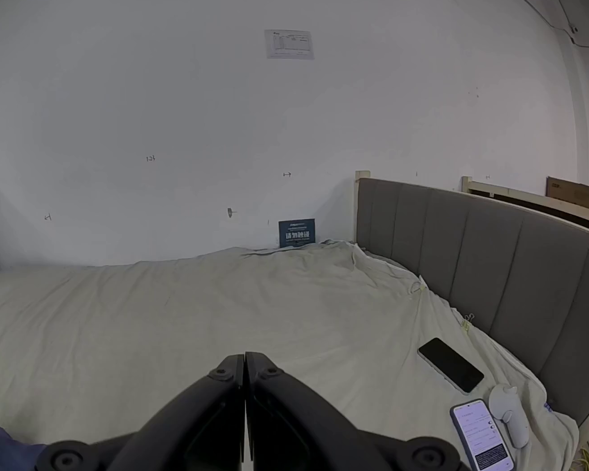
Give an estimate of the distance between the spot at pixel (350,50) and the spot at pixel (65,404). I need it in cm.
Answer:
roughly 163.1 cm
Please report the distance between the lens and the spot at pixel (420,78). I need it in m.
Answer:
Around 1.175 m.
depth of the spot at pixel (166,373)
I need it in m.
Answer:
About 0.402 m from the camera.
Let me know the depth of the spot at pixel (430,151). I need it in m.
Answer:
I'd estimate 1.296 m.
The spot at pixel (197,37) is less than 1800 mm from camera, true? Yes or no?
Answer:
Yes.
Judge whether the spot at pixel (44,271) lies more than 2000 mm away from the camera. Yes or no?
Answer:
No.
